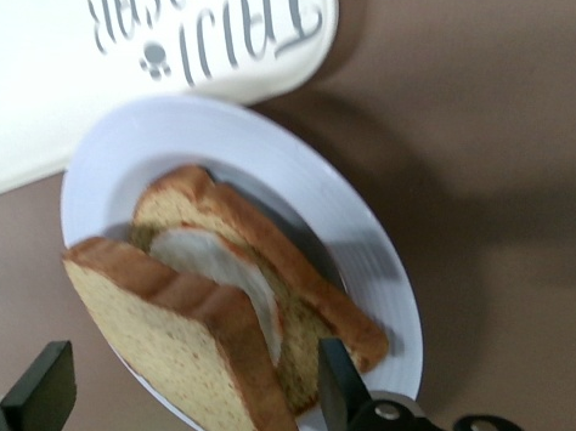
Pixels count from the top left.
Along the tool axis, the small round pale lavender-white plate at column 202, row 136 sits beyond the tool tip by 6.1cm.
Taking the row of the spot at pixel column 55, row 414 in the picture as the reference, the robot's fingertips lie above it.
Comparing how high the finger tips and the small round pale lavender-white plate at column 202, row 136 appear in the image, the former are lower.
